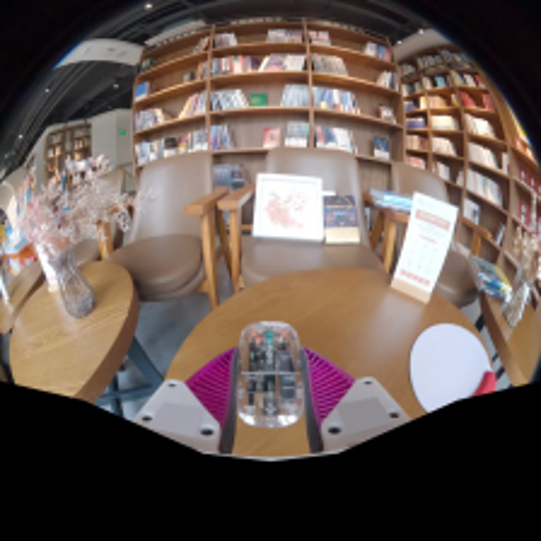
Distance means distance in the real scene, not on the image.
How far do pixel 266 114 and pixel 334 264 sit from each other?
1684mm

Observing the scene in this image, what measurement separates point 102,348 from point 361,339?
1.471 ft

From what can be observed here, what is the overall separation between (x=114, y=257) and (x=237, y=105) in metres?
1.542

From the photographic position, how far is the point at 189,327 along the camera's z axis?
108.1 centimetres

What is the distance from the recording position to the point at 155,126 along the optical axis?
1426mm

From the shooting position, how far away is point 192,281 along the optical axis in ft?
2.456

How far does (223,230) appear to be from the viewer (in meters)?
1.176

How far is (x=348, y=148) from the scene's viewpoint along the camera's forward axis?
151.8 cm

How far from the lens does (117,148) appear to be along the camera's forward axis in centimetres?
404.9

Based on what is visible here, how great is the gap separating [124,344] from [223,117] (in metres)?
2.023

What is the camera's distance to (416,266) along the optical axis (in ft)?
1.257

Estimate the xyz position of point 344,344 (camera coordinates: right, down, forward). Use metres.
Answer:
(0.116, 0.118, 0.306)

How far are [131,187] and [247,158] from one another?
11.474 ft

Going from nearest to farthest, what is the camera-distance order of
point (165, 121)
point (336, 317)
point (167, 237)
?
point (336, 317)
point (167, 237)
point (165, 121)

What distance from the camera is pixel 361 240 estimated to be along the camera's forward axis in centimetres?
87.4

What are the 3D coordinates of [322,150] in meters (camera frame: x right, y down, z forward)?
(0.256, -0.589, 0.909)

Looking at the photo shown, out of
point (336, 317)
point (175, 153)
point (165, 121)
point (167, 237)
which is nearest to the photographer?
point (336, 317)

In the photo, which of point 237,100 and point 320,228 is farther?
point 237,100

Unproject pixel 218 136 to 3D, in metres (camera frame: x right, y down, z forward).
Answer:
(-0.457, -1.167, 1.545)

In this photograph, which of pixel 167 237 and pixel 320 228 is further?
pixel 167 237

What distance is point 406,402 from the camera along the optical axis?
7.84 inches

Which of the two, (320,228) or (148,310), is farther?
(148,310)

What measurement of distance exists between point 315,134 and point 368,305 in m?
1.663
